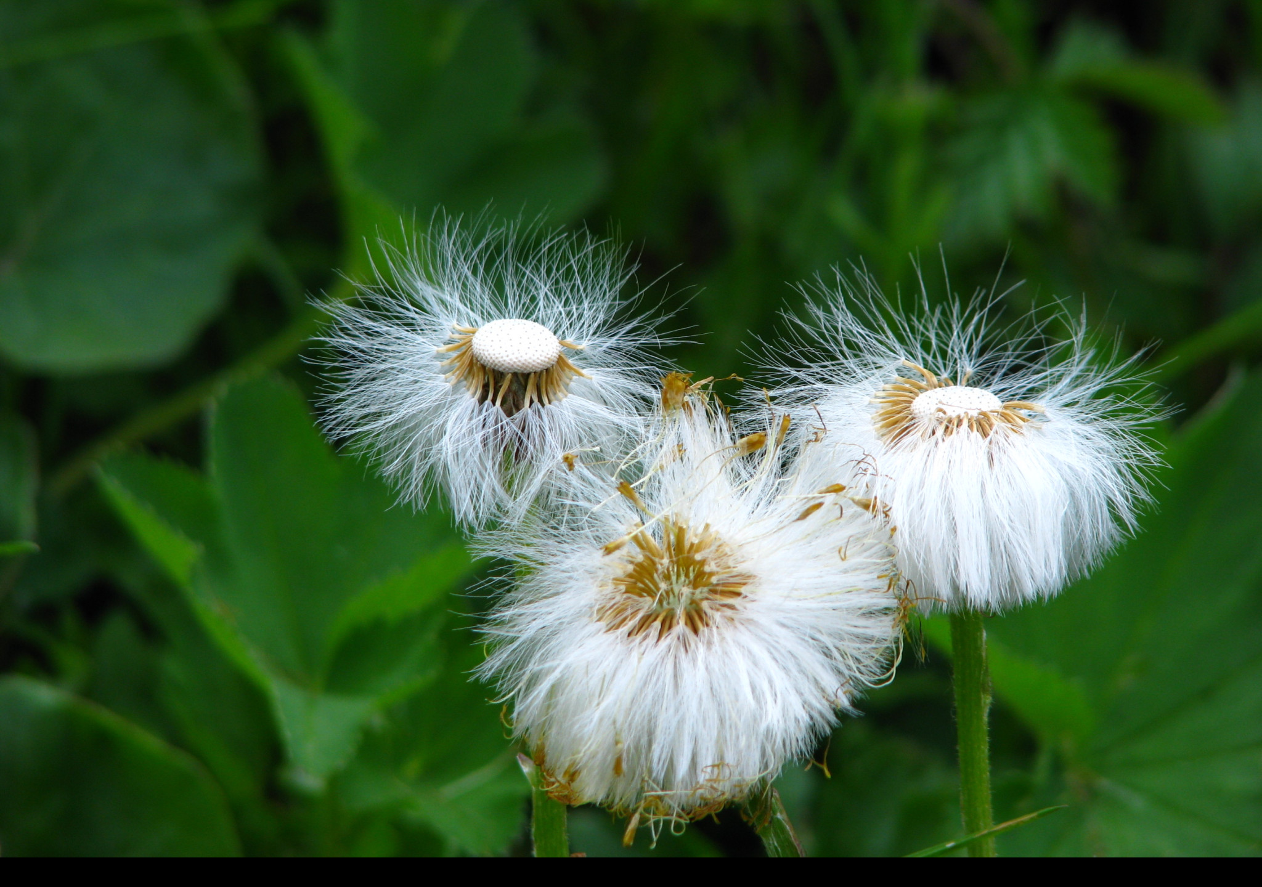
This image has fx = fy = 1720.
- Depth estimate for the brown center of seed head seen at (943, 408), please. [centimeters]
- 16.5cm
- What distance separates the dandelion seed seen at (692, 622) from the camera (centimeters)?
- 16.0cm
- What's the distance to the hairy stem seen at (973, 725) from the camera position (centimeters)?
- 16.6cm
